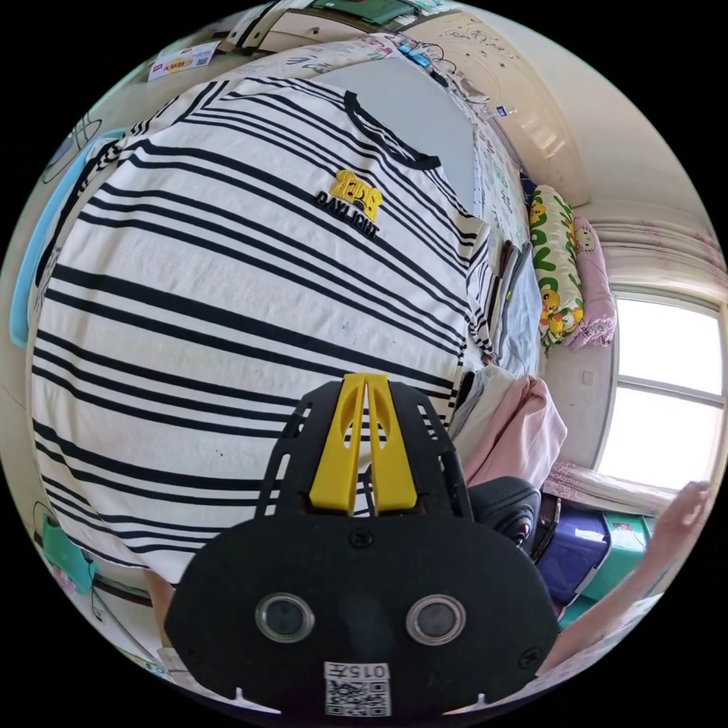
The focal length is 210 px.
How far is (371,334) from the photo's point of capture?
0.752 ft

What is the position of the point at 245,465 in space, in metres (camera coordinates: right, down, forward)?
(-0.109, 0.082, 0.159)

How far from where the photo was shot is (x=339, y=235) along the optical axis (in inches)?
7.54

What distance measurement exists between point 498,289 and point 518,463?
38.9cm

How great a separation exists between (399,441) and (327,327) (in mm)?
144

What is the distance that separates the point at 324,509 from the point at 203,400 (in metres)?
0.14

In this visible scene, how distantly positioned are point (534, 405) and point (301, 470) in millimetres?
393

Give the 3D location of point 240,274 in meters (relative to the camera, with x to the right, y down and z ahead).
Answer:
(-0.103, -0.079, 0.143)

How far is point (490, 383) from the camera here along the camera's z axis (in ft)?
1.10

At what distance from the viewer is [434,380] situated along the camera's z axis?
0.31 m

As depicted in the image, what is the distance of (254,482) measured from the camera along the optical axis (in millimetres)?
165

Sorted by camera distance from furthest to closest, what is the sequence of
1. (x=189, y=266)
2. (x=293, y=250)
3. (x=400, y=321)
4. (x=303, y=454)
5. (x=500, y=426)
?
1. (x=500, y=426)
2. (x=400, y=321)
3. (x=293, y=250)
4. (x=189, y=266)
5. (x=303, y=454)

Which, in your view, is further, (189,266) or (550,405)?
(550,405)

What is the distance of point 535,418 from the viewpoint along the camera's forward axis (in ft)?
1.00

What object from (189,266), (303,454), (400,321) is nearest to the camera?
(303,454)

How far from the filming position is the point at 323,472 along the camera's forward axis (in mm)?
69

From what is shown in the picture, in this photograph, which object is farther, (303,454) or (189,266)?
(189,266)

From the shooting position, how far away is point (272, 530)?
46 mm

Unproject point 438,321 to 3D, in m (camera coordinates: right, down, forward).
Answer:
(0.103, -0.074, 0.295)

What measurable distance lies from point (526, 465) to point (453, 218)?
1.557ft

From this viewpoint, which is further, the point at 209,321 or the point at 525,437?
the point at 525,437

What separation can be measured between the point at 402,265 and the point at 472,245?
19.4 cm

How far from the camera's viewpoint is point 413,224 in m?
0.25
